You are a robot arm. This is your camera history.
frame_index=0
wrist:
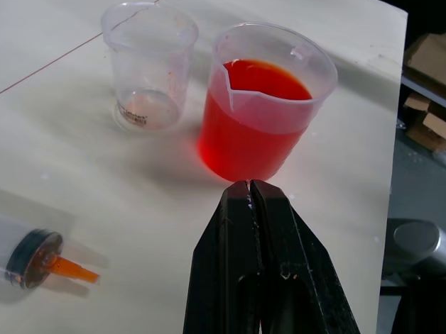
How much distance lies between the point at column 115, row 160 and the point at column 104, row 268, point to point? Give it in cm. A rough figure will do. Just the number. 10
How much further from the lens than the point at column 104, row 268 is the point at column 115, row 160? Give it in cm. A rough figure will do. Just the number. 6
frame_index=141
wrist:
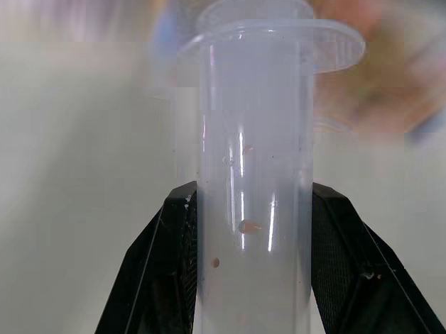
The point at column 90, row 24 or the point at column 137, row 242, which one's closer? point at column 137, row 242
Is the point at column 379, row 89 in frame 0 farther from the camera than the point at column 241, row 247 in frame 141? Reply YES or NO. YES
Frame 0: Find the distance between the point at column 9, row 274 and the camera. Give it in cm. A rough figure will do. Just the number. 17
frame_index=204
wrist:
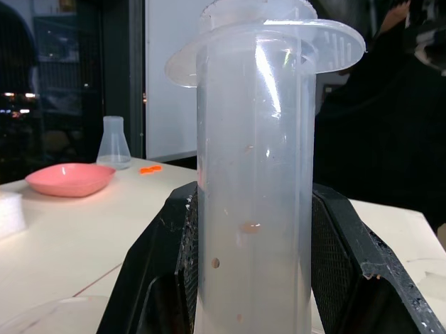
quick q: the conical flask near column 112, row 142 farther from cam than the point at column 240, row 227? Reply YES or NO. YES
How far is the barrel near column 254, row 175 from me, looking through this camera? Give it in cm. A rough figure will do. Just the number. 8
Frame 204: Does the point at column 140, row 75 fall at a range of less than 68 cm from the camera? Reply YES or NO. NO
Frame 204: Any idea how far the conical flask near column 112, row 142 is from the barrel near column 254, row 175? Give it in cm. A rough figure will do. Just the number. 74
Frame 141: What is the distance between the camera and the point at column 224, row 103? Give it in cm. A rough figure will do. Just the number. 9
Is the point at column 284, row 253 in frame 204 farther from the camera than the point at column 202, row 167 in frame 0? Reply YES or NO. NO
